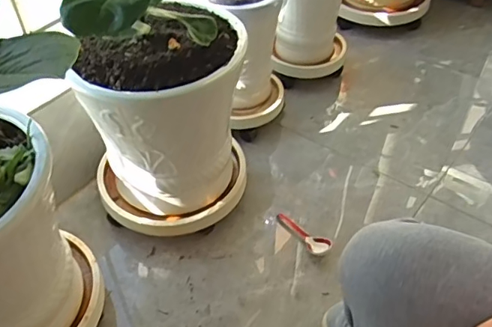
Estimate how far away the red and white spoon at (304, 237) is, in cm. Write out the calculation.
Opposite edges: (276, 217), (331, 248)
True span across the line of sight ~ 14.5 cm
Apparent span = sqrt((331 - 276)**2 + (248 - 217)**2) = 63 px
Focal length ~ 510 px
Depth = focal length * true span / apparent span = 510 * 14.5 / 63 = 117.4 cm
